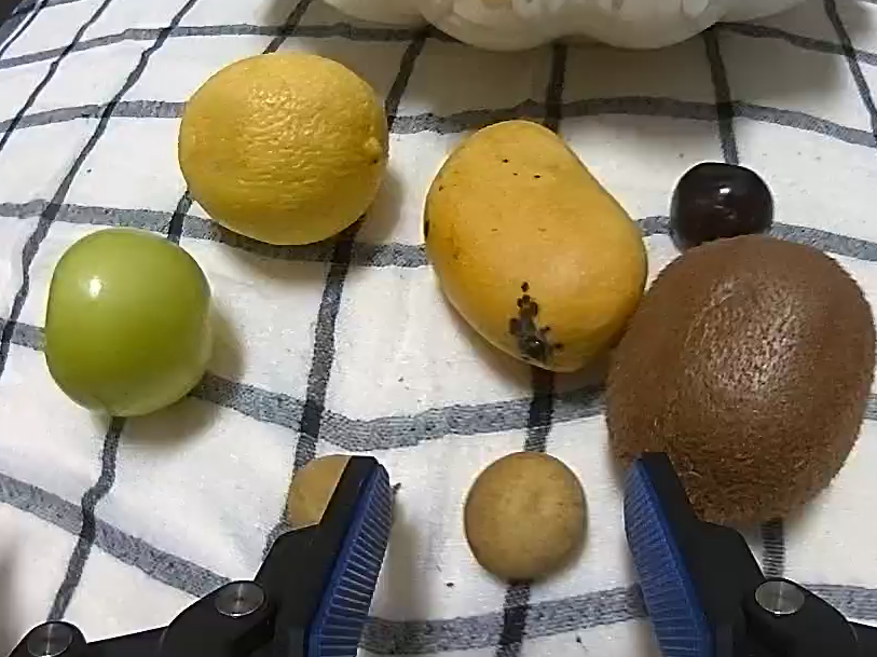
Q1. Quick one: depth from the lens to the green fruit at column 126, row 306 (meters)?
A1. 0.134 m

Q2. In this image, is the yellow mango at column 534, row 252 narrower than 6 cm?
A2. yes

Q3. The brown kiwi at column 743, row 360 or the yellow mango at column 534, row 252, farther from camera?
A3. the yellow mango

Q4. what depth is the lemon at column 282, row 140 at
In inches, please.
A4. 6.1 in

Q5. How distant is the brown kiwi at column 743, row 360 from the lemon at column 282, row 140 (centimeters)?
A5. 11.7 cm

